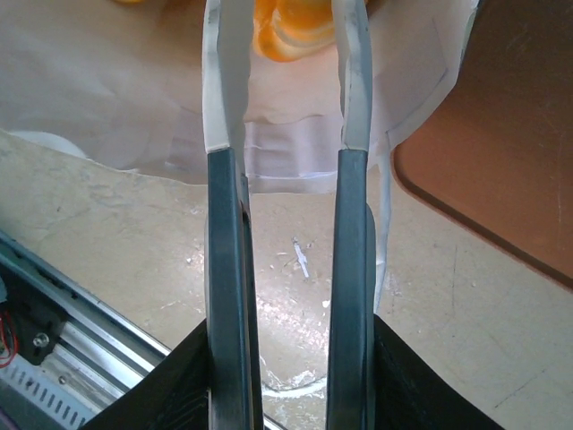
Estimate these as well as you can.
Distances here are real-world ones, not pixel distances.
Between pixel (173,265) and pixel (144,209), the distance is 6.2 centimetres.
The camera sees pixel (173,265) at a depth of 34.3 centimetres.
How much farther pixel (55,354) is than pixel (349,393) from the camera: 30.6 centimetres.
